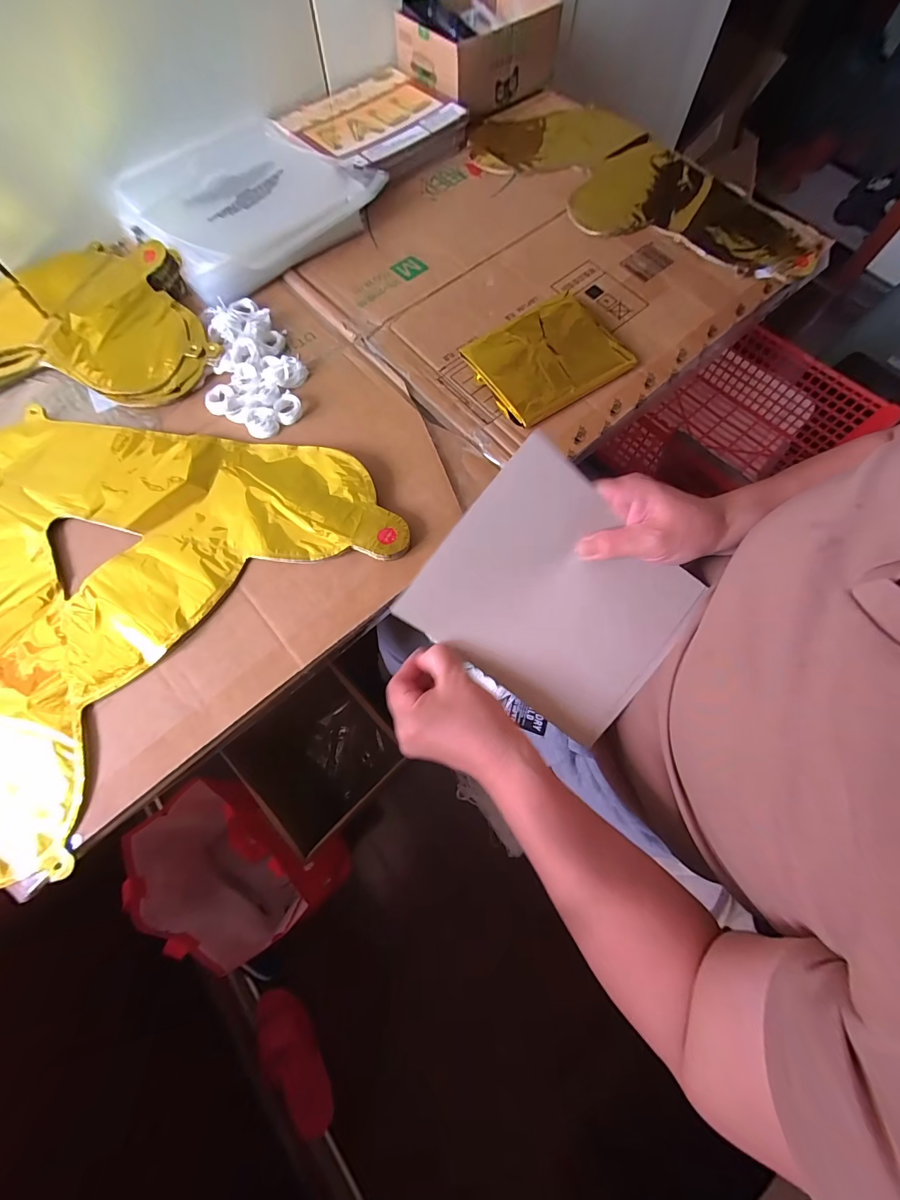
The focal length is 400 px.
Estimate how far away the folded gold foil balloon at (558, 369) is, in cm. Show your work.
Edges: (490, 392), (604, 325)
Real span ≈ 13.2 cm
Span in the image = √((604 − 490)² + (392 − 325)²) = 132 px
Depth = focal length × real span / span in the image = 400 × 13.2 / 132 = 40.0 cm
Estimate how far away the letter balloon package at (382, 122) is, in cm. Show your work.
Edges: (273, 125), (467, 113)
Real span ≈ 25.1 cm
Span in the image = √((467 − 273)² + (125 − 113)²) = 194 px
Depth = focal length × real span / span in the image = 400 × 25.1 / 194 = 51.8 cm
